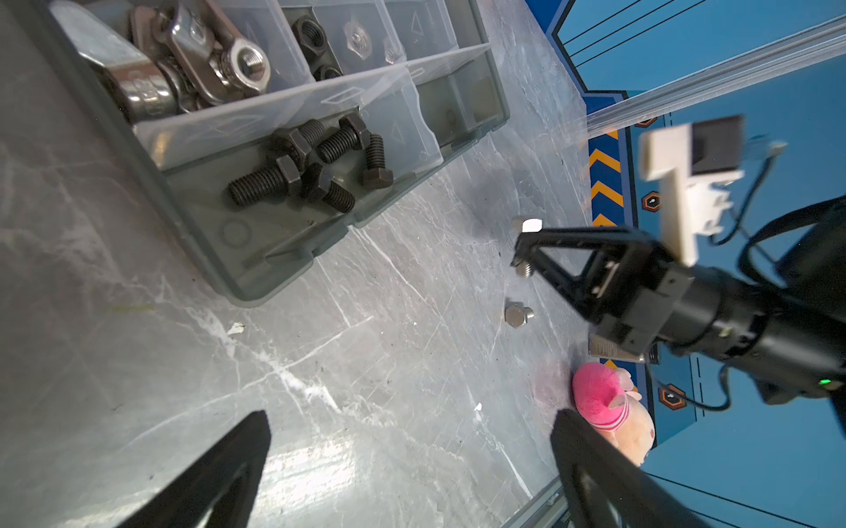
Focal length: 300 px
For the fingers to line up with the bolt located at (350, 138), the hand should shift 38 millimetres to the left.
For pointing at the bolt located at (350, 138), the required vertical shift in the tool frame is up.
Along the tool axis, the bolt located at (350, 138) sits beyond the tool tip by 151 millimetres.
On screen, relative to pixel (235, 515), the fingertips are higher.
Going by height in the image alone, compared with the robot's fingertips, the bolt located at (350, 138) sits higher.
